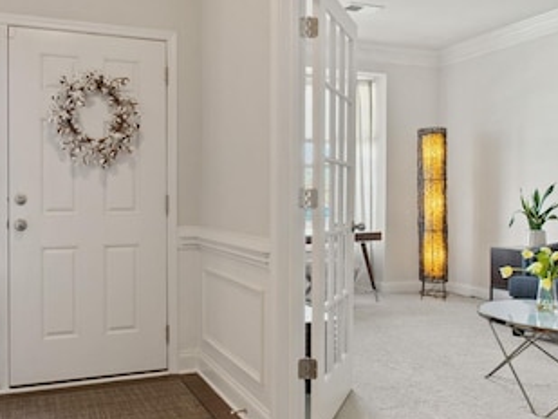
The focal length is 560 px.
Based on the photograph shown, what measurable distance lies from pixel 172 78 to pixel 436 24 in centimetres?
343

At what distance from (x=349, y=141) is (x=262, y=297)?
3.29ft

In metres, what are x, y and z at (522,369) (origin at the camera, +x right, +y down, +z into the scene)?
(1.57, 1.04, 3.79)

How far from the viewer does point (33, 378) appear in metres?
3.19

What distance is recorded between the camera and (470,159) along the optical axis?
21.6ft

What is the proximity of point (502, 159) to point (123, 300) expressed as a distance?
4505 mm

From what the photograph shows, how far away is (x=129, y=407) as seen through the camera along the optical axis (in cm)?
295

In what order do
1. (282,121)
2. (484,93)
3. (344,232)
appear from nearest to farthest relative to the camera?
(282,121) → (344,232) → (484,93)

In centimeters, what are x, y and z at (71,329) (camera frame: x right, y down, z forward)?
(-127, 73, 328)

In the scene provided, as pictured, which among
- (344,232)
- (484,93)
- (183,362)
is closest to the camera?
(344,232)

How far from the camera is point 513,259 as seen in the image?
18.2ft

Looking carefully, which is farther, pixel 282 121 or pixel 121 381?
pixel 121 381

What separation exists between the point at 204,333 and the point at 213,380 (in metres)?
0.32

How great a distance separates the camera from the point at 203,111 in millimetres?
3560

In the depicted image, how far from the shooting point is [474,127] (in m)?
6.53

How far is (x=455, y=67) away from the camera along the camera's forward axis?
6.73 metres

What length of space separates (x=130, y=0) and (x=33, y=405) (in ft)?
8.10

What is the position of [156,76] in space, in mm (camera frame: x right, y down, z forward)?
(-792, -847, 3475)

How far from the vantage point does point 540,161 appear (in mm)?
5798

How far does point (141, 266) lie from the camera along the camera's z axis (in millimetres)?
3458

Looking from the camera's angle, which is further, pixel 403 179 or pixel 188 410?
pixel 403 179

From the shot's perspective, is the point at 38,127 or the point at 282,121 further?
the point at 38,127

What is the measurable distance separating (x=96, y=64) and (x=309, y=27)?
1.49m
